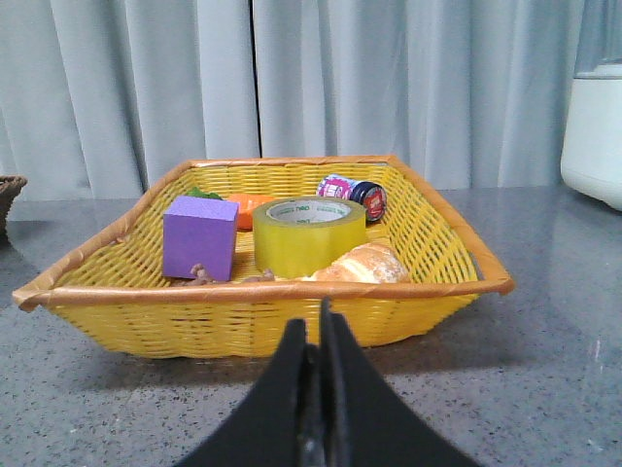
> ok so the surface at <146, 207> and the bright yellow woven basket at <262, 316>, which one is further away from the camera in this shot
The surface at <146, 207>
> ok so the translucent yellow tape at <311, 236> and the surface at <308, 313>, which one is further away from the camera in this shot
The translucent yellow tape at <311, 236>
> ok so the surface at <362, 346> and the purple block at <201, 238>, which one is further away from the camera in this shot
The purple block at <201, 238>
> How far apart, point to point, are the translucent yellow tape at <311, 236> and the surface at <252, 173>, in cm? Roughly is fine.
Roughly 23 centimetres
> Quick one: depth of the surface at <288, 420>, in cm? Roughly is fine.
Roughly 7 centimetres
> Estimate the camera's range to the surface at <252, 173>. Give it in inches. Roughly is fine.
Roughly 24 inches
